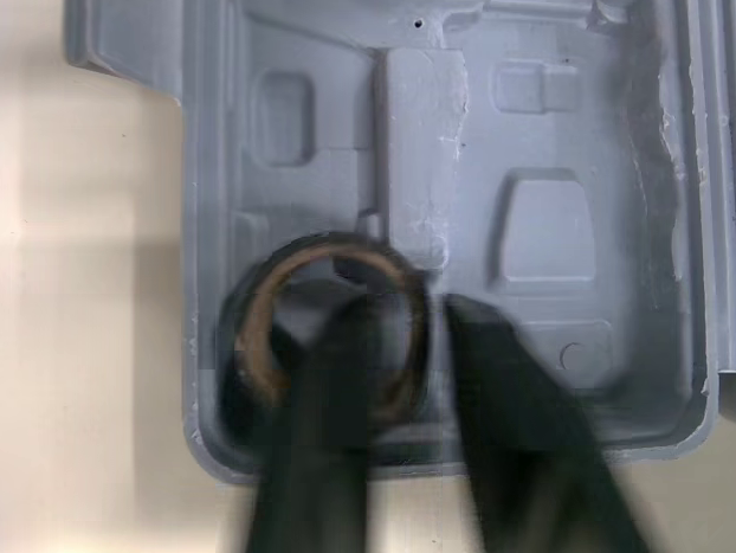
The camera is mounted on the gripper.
<question>Now find how far the spot at (152, 69) is from the spot at (354, 66). I need it in millimetres.</question>
<answer>In the real scene, the spot at (354, 66) and the spot at (152, 69) are separated by 45 mm, point to point.</answer>
<question>Checking: how far is the spot at (131, 433) from my camera right now? I need it in millimetres.</question>
<answer>The camera depth at the spot at (131, 433) is 106 mm.</answer>
<question>Estimate how far from the lens the spot at (270, 94) is. I need it in millimetres.</question>
<answer>From where the picture was taken, the spot at (270, 94) is about 107 mm away.</answer>
<question>How far does the spot at (534, 91) lie from the point of view of this shot? I need it in millimetres.</question>
<answer>Seen from the camera, the spot at (534, 91) lies at a depth of 119 mm.</answer>
<question>distance camera the spot at (278, 381)
I need it in millimetres.</question>
<answer>The camera depth at the spot at (278, 381) is 94 mm.</answer>
<question>What's the depth of the spot at (77, 500) in this frame? I need it in millimetres.</question>
<answer>From the lens, the spot at (77, 500) is about 104 mm away.</answer>
<question>Could you work out the distance between the spot at (77, 500) and the spot at (534, 91)? I need it in millimetres.</question>
<answer>The estimated distance from the spot at (534, 91) to the spot at (77, 500) is 148 mm.</answer>
<question>What is the distance between the spot at (270, 94) and the spot at (278, 381), measured point to point? I need it in millimetres.</question>
<answer>distance from the spot at (270, 94) to the spot at (278, 381) is roughly 65 mm</answer>
